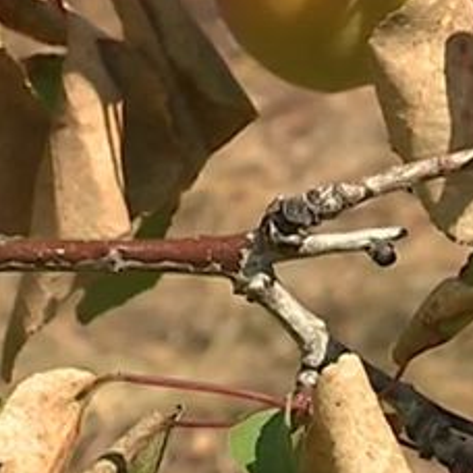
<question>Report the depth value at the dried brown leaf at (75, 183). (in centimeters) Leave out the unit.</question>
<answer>56.9</answer>
